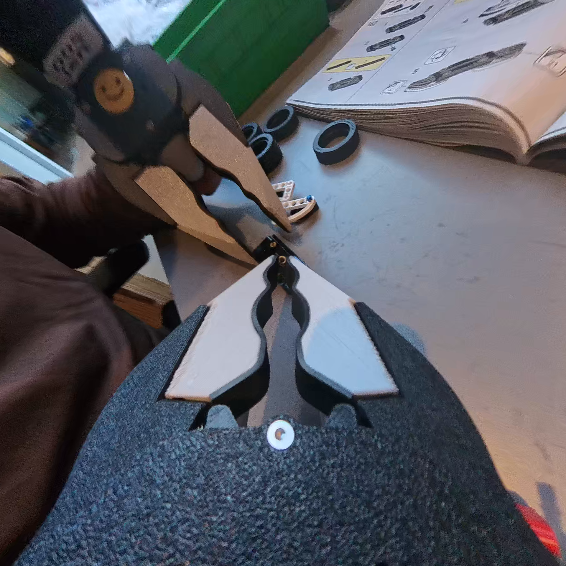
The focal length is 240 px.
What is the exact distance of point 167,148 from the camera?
17.4cm

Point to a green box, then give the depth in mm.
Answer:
(245, 39), 306 mm

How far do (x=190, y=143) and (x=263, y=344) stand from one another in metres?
0.15

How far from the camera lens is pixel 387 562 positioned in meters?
0.04

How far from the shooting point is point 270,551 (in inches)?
1.47

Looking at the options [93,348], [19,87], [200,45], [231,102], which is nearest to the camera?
[93,348]

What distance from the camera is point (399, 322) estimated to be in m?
0.14

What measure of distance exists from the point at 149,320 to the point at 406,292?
977 millimetres

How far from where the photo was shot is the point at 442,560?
37 mm

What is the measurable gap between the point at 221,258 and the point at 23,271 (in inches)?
8.19

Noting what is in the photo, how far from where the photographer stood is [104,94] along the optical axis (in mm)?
154

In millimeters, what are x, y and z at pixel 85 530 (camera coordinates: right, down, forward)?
(-32, 41, 39)

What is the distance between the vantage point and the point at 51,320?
0.23 metres

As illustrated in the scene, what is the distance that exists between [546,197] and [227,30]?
37.3cm

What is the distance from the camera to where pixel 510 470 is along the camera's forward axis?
0.10m

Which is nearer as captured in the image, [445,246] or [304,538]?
[304,538]

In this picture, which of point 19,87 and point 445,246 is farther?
point 19,87

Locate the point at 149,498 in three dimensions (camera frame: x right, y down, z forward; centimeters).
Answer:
(-2.4, 3.9, 4.3)
